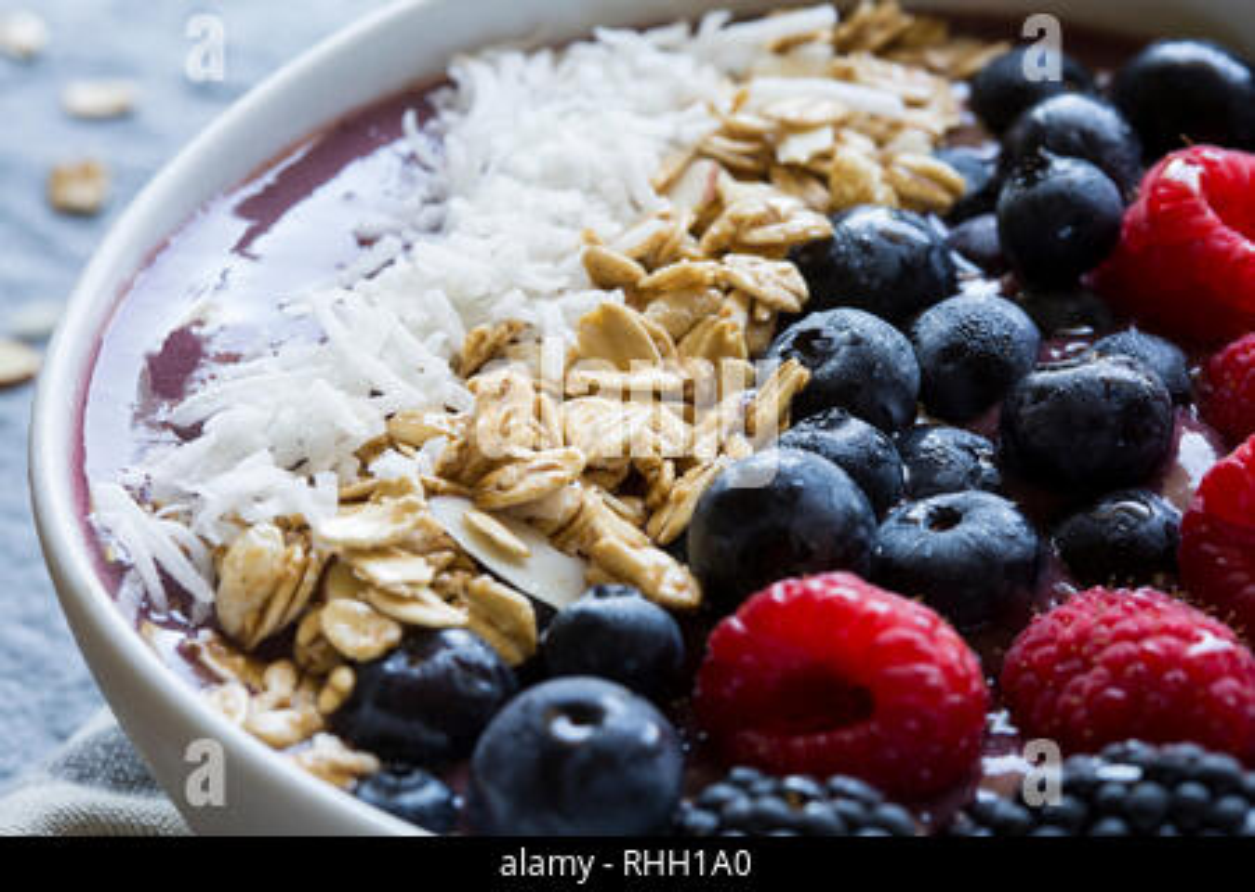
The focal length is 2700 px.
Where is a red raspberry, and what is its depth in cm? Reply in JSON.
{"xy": [843, 687], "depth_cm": 19.3}
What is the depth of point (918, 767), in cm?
18.7
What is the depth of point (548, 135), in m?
0.250
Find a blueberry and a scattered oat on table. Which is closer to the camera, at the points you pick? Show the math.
Blueberry: pixel (575, 765), depth ≈ 18.0 cm
Scattered oat on table: pixel (99, 98), depth ≈ 34.1 cm
Depths: 18.0 < 34.1
Closer to the camera: blueberry
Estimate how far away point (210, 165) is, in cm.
24.8
